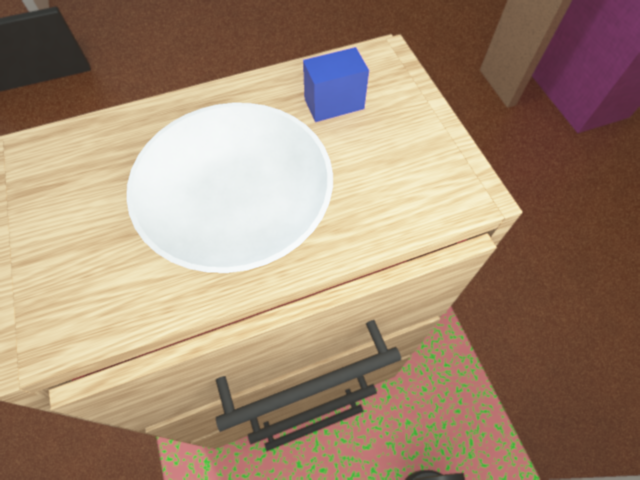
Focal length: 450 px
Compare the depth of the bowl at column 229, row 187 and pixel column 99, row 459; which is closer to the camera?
the bowl at column 229, row 187
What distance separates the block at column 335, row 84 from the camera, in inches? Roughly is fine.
~12 in
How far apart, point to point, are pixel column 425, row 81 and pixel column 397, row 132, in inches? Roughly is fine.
~2 in
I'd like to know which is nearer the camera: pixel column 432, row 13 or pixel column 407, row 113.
pixel column 407, row 113
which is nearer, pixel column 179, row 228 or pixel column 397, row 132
pixel column 179, row 228
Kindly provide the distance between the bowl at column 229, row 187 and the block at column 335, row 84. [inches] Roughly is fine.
~4 in
